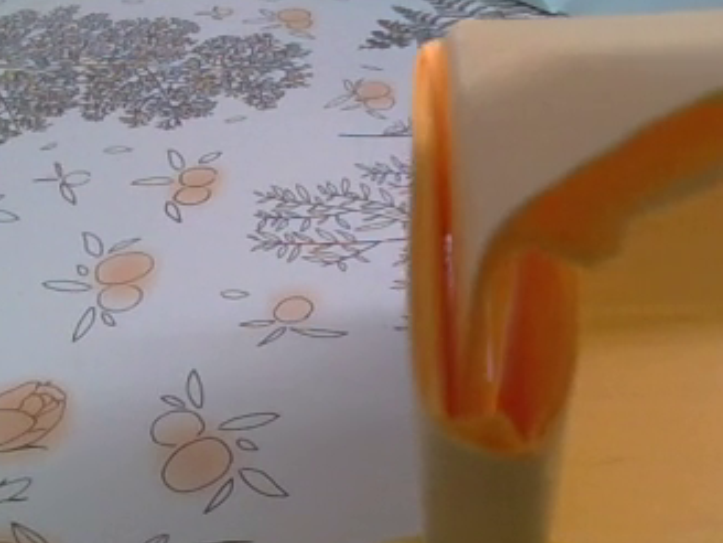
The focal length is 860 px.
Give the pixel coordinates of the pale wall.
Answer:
[492, 466]

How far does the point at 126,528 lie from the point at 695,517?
0.098 meters

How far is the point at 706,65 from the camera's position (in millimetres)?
59

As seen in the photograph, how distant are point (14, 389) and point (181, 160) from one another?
8.2 cm

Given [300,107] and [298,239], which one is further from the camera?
[300,107]

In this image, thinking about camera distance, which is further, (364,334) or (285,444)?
(364,334)

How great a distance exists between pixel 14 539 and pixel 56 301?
0.198 ft

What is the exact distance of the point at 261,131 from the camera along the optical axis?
0.246 m

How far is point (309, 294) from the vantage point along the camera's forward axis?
0.636ft

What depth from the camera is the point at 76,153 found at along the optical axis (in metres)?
0.243

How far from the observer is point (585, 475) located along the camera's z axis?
94mm

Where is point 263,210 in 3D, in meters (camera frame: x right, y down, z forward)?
(-0.024, -0.015, 0.218)

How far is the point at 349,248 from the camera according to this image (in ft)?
0.673

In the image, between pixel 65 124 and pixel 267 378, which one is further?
pixel 65 124

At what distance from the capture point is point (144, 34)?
296 millimetres

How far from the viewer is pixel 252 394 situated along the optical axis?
0.570 feet

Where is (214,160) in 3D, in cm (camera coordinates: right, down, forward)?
(-3.9, -3.0, 23.7)

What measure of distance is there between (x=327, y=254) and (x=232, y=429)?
53mm
